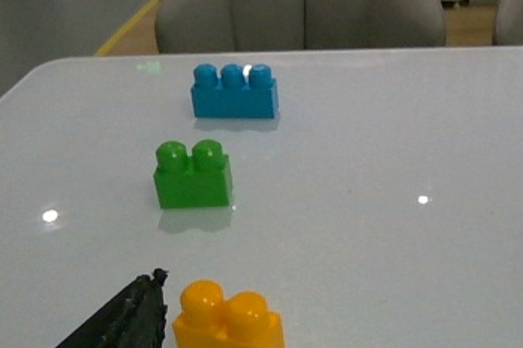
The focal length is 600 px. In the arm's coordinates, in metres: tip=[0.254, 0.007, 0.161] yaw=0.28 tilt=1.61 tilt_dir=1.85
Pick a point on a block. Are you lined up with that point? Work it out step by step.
Block: pixel (233, 339)
Spot straight below the gripper: below the image
Offset right in the image ≈ -0.068 m
Offset up in the image ≈ 0.190 m
Image right, in the arm's axes = (cos(yaw), sin(yaw)) = (cos(0.28), sin(0.28)) = (0.961, 0.276)
Image up, in the arm's axes = (-sin(yaw), cos(yaw)) = (-0.276, 0.961)
Move = offset right * image right + offset up * image up = -0.068 * (0.961, 0.276) + 0.190 * (-0.276, 0.961) = (-0.118, 0.164) m
Target = tip + move = (0.254, 0.007) + (-0.118, 0.164) = (0.136, 0.171) m
Distance to move = sqrt((-0.118)^2 + 0.164^2) = 0.202 m
Lined up (within 0.02 m)? 0.202 >= 0.02, so no
